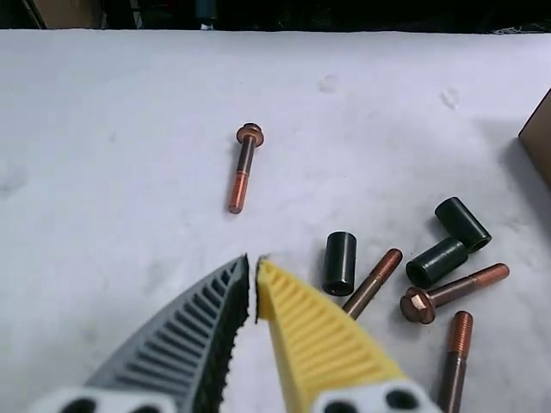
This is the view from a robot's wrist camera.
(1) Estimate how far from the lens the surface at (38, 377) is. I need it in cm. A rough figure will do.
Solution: ~19 centimeters
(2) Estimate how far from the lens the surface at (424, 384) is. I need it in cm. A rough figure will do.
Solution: ~19 centimeters
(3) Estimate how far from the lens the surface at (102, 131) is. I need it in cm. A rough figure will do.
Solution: ~30 centimeters
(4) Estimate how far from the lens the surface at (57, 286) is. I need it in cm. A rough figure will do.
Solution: ~21 centimeters
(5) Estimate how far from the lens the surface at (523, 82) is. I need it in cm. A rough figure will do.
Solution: ~37 centimeters
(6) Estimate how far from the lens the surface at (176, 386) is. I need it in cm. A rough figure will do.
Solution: ~8 centimeters
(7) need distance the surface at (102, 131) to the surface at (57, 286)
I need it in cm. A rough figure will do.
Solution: ~13 centimeters
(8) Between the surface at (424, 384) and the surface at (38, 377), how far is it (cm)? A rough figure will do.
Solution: ~19 centimeters
